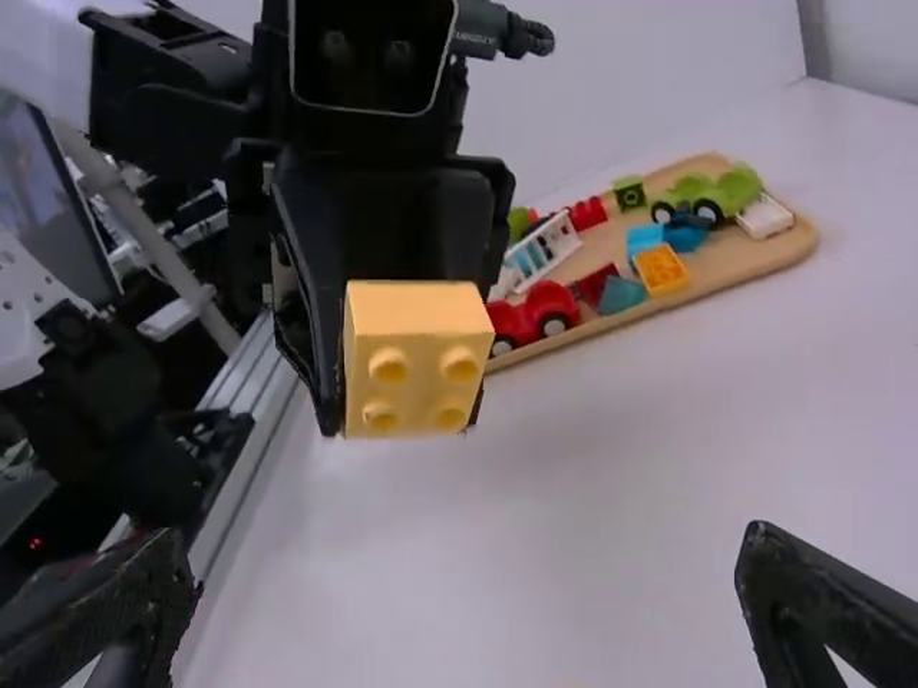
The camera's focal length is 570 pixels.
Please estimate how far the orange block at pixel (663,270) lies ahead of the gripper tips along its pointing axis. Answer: 36 cm
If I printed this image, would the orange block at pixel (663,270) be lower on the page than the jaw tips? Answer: no
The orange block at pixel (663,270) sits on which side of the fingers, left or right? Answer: right
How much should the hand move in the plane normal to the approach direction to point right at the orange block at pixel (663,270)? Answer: right 16 cm; down 7 cm
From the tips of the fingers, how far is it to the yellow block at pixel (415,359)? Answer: 5 cm
